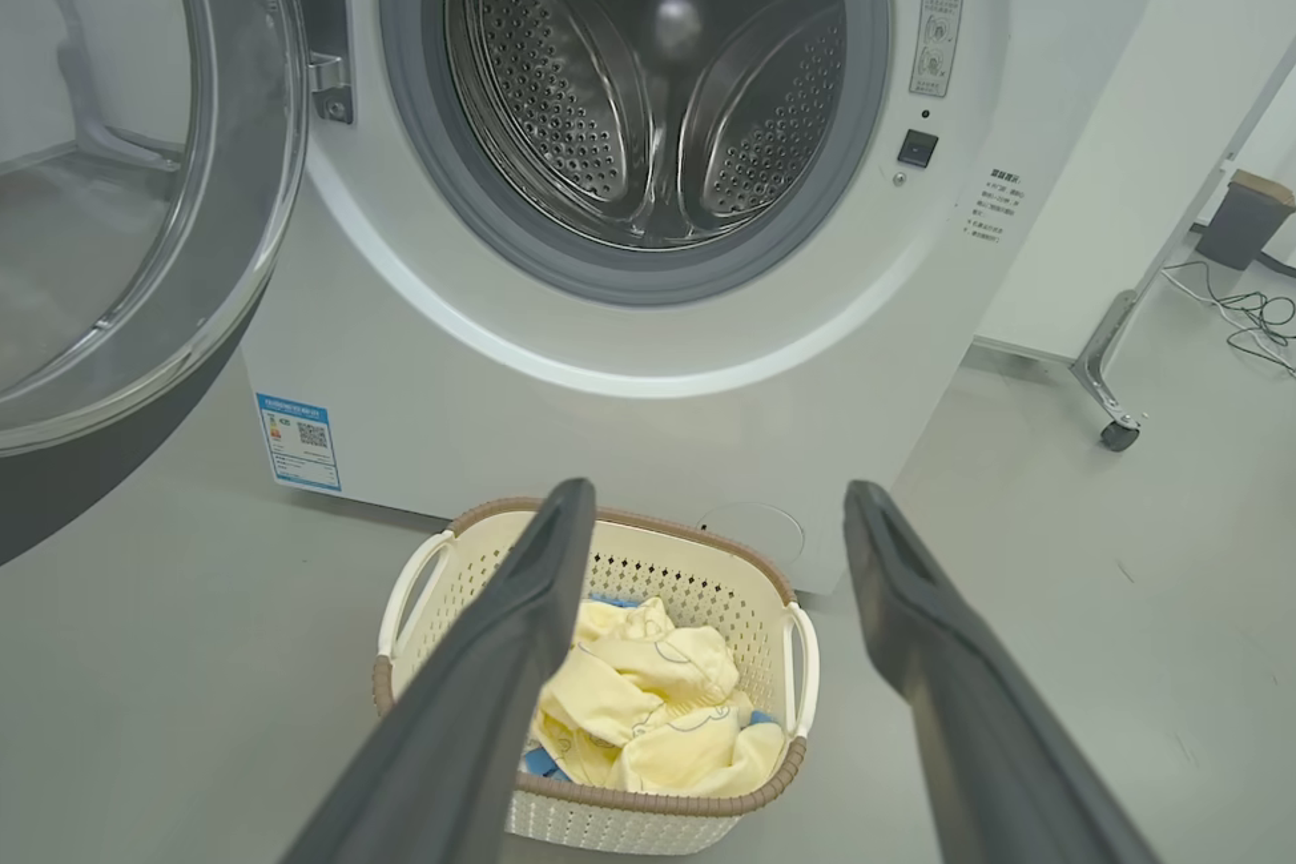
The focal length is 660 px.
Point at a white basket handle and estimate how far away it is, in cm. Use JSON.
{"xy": [803, 619], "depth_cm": 48.6}
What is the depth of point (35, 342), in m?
0.280
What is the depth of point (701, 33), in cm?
66.6
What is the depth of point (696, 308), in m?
0.517
